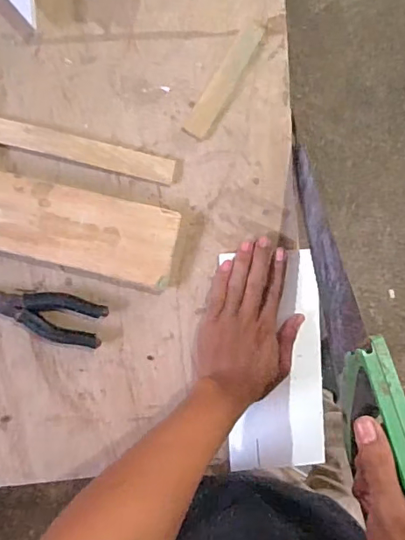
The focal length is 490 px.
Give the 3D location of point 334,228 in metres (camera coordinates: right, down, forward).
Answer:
(0.364, -0.113, 1.301)

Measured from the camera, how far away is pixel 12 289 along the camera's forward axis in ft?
1.83

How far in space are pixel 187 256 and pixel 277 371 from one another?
164 mm

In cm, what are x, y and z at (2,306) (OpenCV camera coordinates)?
(-21.7, 4.0, 55.7)

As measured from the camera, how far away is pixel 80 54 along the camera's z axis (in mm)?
530

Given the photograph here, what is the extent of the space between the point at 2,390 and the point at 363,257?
1015 mm

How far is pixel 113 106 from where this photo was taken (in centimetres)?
54.0

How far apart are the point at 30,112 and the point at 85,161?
0.07 m

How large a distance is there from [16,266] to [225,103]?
293 millimetres

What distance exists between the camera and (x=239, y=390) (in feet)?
1.66

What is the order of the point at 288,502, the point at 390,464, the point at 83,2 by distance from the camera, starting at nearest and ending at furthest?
the point at 390,464, the point at 288,502, the point at 83,2

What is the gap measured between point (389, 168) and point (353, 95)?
214 millimetres

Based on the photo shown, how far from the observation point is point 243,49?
535 millimetres

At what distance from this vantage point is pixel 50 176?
0.55 m

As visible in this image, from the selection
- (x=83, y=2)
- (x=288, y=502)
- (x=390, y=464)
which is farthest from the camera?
(x=83, y=2)

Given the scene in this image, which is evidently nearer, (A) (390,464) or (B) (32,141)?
(A) (390,464)

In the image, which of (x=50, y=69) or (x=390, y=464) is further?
(x=50, y=69)

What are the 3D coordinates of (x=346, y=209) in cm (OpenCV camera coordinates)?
(39.4, -16.4, 128.6)

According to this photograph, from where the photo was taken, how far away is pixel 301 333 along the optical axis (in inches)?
21.94

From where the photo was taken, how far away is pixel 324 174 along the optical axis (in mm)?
1270

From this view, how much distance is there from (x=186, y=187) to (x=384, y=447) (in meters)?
0.34

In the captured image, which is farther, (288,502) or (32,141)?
(32,141)

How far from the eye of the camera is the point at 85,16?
52.9cm
